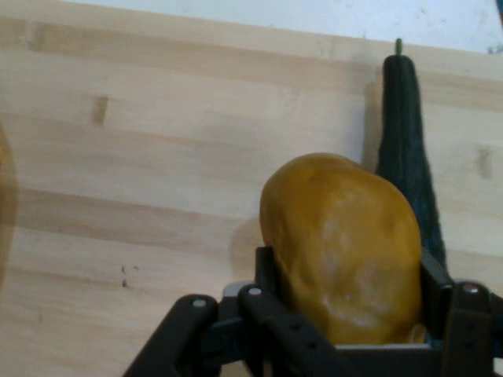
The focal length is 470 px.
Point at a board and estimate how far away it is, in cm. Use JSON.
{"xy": [157, 157], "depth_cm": 30.1}
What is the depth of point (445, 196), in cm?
29.5
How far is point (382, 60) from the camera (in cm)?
32.6
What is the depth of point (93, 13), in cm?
33.6
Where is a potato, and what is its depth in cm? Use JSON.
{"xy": [342, 247], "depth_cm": 15.4}
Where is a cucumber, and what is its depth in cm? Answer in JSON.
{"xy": [405, 133], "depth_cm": 26.8}
